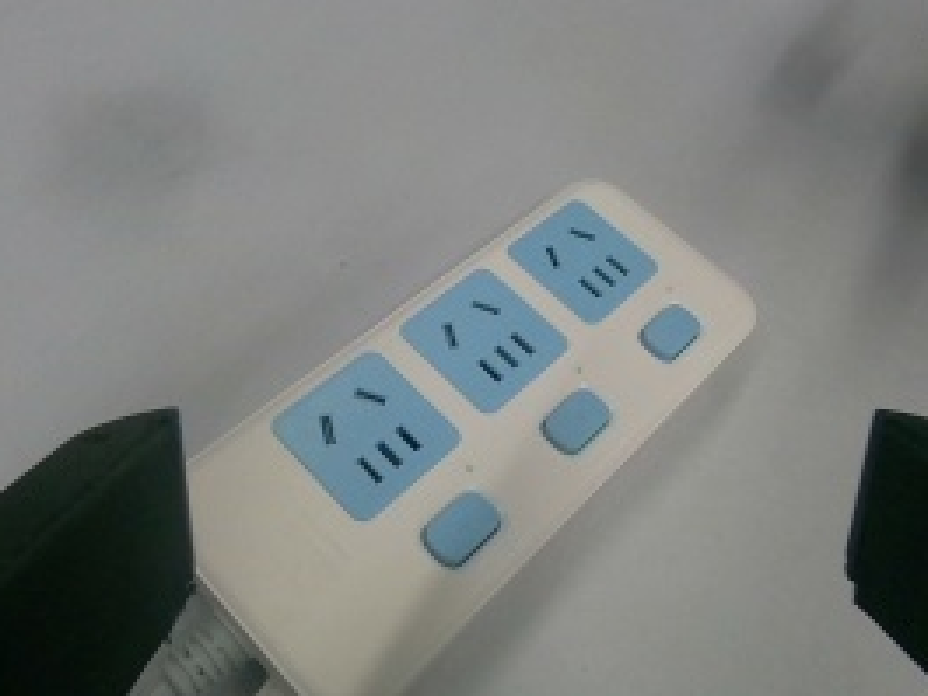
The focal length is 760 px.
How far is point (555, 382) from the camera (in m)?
0.199
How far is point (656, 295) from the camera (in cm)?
21.8
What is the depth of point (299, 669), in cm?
15.9
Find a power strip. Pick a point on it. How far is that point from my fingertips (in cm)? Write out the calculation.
Where the fingertips would meet: pixel (516, 442), depth ~ 11.4 cm
Power strip: pixel (383, 494), depth ~ 17.9 cm
Ahead = object depth - fingertip depth = 17.9 - 11.4 = 6.5 cm
Right of the fingertips ~ -2.6 cm
Down from the fingertips ~ 1.7 cm
Distance = sqrt(ahead**2 + right**2 + down**2) = sqrt(6.5**2 + (-2.6)**2 + 1.7**2) = 7.2 cm
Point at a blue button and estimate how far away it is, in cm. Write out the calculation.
Pixel: (471, 522)
Opposite edges: (432, 554), (489, 503)
Apparent size = sqrt((489 - 432)**2 + (554 - 503)**2) = 76 px
Physical size ~ 1.8 cm
Distance = focal length * physical size / apparent size = 760 * 1.8 / 76 = 18.0 cm
